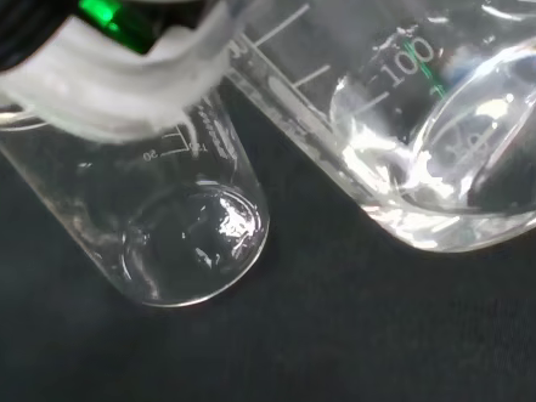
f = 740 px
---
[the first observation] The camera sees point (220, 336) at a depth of 24.5 cm.
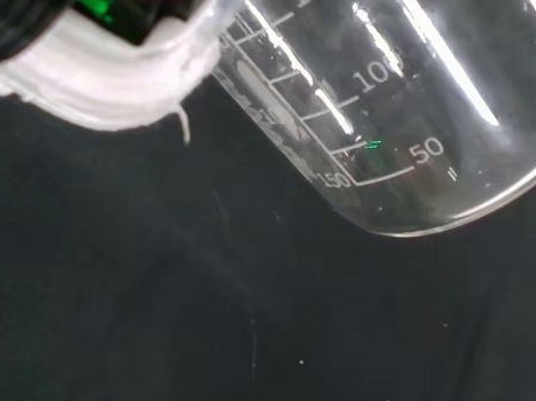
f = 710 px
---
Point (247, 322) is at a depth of 33.4 cm.
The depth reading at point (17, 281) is 26.3 cm.
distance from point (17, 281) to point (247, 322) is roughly 11.1 cm
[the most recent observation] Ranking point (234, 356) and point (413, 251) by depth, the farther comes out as point (413, 251).
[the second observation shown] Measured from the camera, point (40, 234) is 26.9 cm away.
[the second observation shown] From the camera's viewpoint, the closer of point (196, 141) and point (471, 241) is point (196, 141).
